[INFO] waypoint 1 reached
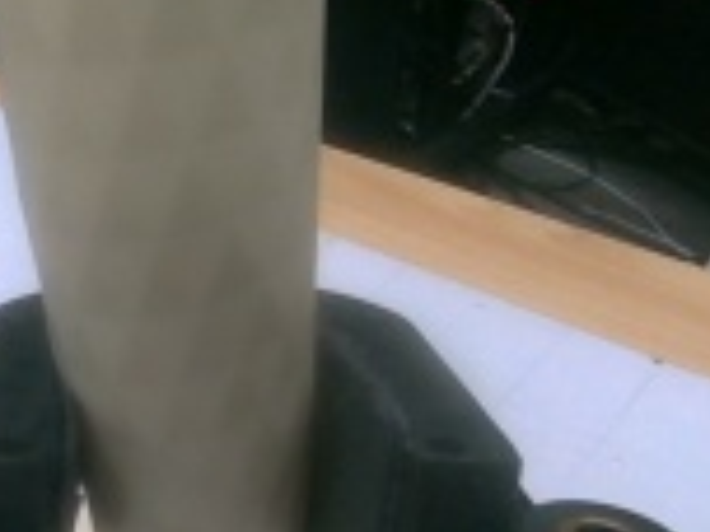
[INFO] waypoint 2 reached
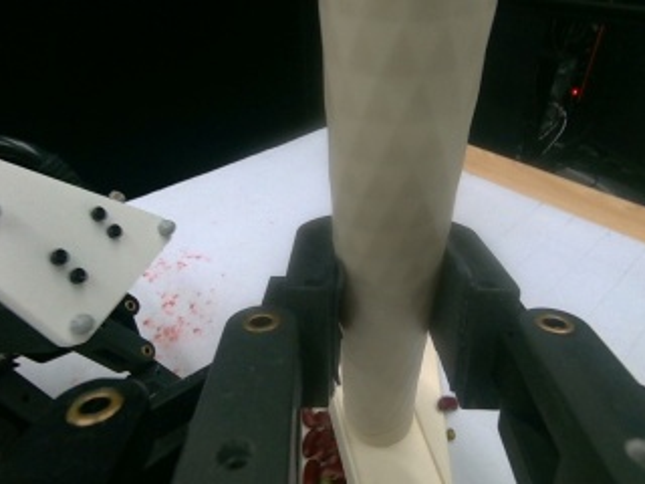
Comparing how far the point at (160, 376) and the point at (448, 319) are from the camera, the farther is the point at (160, 376).
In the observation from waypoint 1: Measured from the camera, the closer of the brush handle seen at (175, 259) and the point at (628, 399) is the brush handle seen at (175, 259).
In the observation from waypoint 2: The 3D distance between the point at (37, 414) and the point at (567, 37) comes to 194.3 cm.
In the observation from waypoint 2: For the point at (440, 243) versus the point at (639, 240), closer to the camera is the point at (440, 243).
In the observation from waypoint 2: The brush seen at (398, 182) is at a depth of 7.0 cm.
